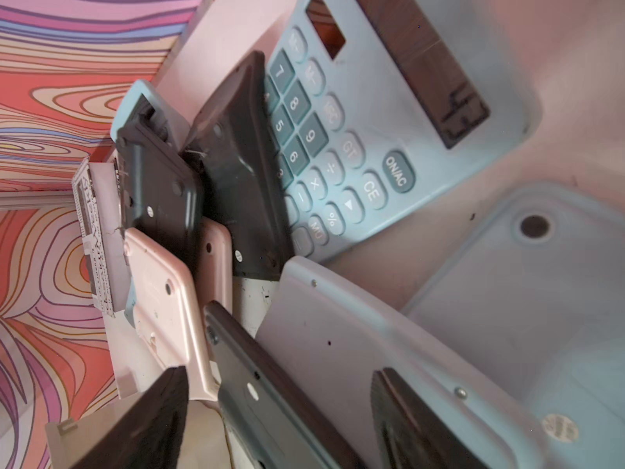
<question>What move in the gripper's own frame would carry the fingertips to the calculator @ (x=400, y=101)? (in mm) Number only. Count right and down and forward as positive.</question>
<answer>[46, -85, 56]</answer>
